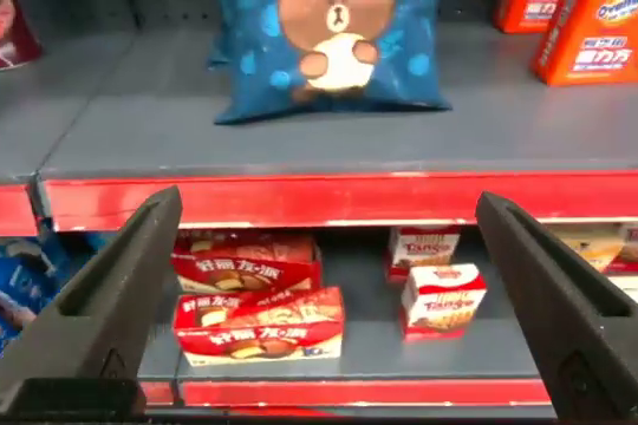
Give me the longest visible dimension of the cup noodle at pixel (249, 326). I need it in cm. 23.3
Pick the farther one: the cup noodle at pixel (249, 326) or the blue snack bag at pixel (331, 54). cup noodle
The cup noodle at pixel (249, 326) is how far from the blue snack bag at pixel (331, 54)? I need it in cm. 38.2
